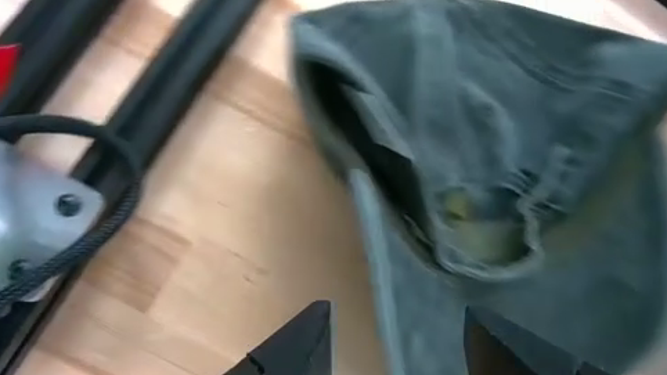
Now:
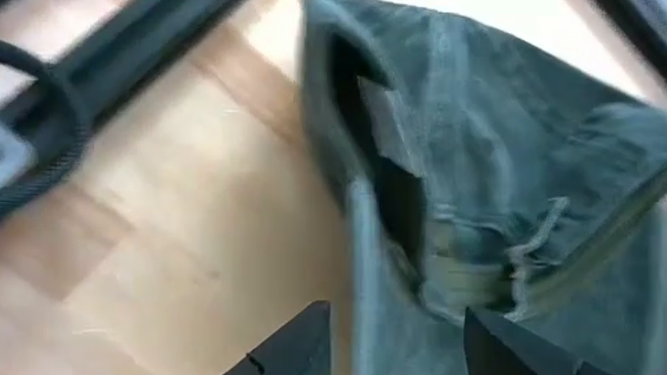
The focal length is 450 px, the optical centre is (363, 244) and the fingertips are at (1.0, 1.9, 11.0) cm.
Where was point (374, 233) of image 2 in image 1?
[378, 215]
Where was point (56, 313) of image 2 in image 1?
[146, 323]
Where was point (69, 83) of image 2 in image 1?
[119, 137]
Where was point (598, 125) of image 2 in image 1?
[589, 69]
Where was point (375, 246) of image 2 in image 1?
[380, 225]
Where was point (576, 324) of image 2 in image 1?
[595, 260]
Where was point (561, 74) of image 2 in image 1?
[547, 27]
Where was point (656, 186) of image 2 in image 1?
[651, 118]
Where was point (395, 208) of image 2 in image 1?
[400, 187]
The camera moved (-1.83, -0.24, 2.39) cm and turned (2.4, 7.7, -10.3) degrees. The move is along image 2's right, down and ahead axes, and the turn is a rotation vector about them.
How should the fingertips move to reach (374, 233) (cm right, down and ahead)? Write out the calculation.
In image 1: (378, 215)
Lens distortion: small
With the camera's turn undone = (378, 215) rotated by (-2.4, -7.7, 10.3) degrees = (321, 231)
Disparity in x = 321 - 374 = -53 px
Pixels from centre = 321 - 363 = -42 px
Depth = (focal length * move right - pixels from centre * move ahead) / disparity = (450 * (-1.83) - (-42) * 2.39) / (-53) = (-823.5 - (-100.38)) / (-53) = -723.12 / (-53) = 13.6 cm
Right of the camera = (x - centre x) * depth / focal length = (374 - 363) * 13.6 / 450 = 0.3 cm
Down from the camera = (y - centre y) * depth / focal length = (233 - 244) * 13.6 / 450 = -0.3 cm
Offset = (right, down, depth) - fingertips = (0.3, -0.3, 13.6) - (1.0, 1.9, 11.0) = (-0.7, -2.2, 2.6) cm
Between the fingers? no
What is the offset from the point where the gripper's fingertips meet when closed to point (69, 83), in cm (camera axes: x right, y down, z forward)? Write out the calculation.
In image 1: (119, 137)
Lens distortion: small
With the camera's turn undone = (119, 137) rotated by (-2.4, -7.7, 10.3) degrees = (62, 98)
Disparity in y = 98 - 83 = 15 px
Pixels from centre = 98 - 244 = -146 px
Depth = (focal length * move down - pixels from centre * move ahead) / disparity = (450 * (-0.24) - (-146) * 2.39) / 15 = (-108 - (-348.94)) / 15 = 240.94 / 15 = 16.1 cm
Right of the camera ≈ -10.7 cm
Down from the camera ≈ -5.8 cm
Offset = (right, down, depth) - fingertips = (-10.7, -5.8, 16.1) - (1.0, 1.9, 11.0) = (-11.7, -7.7, 5.1) cm
Between the fingers? no
